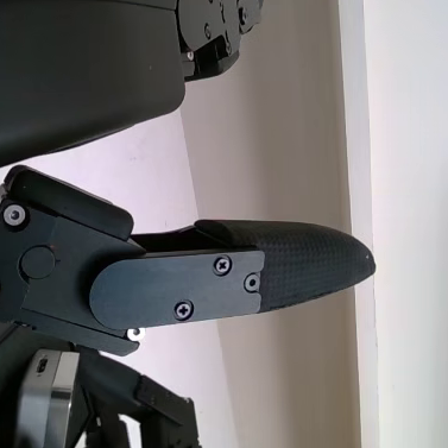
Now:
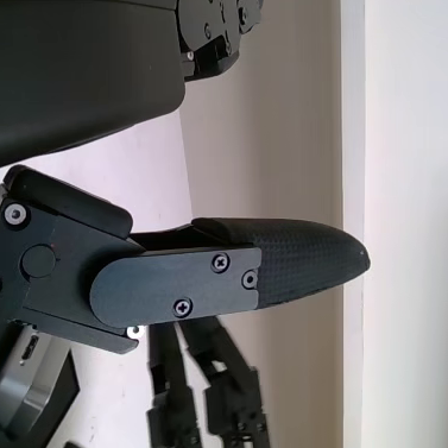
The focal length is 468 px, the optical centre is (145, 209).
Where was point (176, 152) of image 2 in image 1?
[180, 159]
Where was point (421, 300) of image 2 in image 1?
[433, 295]
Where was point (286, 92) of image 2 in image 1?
[288, 93]
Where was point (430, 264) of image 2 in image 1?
[441, 259]
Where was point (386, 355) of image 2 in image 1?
[401, 352]
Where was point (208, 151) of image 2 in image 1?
[213, 155]
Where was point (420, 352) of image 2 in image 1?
[434, 347]
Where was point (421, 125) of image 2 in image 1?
[426, 121]
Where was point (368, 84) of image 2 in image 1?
[371, 82]
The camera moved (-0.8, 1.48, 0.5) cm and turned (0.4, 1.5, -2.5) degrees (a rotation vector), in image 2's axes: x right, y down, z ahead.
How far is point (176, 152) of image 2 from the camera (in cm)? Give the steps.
Match in image 1: (180, 159)
Lens distortion: small
With the camera's turn undone = (180, 159) rotated by (-0.4, -1.5, 2.5) degrees = (170, 164)
Parallax in y = 164 - 152 = 12 px
Pixels from centre = 164 - 209 = -45 px
Depth = (focal length × move down - pixels from centre × move ahead) / parallax = (468 × 1.48 - (-45) × 0.5) / 12 = (692.64 - (-22.5)) / 12 = 715.14 / 12 = 59.6 cm
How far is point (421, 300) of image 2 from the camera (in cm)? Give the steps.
Match in image 1: (433, 295)
Lens distortion: small
With the camera's turn undone = (433, 295) rotated by (-0.4, -1.5, 2.5) degrees = (413, 309)
Parallax in y = 309 - 300 = 9 px, too small to triangulate
Depth by eye ≈ 63.6 cm
